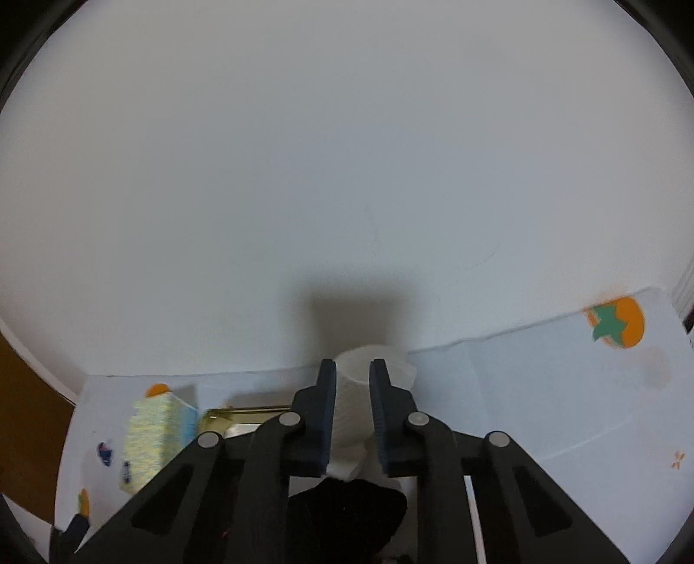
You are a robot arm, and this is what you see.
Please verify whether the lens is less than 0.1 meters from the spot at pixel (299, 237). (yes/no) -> No.
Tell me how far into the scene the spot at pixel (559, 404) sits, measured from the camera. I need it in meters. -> 0.156 meters.
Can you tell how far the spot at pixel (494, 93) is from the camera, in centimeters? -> 9.7 centimeters.
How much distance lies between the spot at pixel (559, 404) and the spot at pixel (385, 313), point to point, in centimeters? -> 17.7 centimeters.
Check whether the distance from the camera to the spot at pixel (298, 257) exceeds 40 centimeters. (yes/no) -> No.
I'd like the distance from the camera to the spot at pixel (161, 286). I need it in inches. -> 8.2 inches.
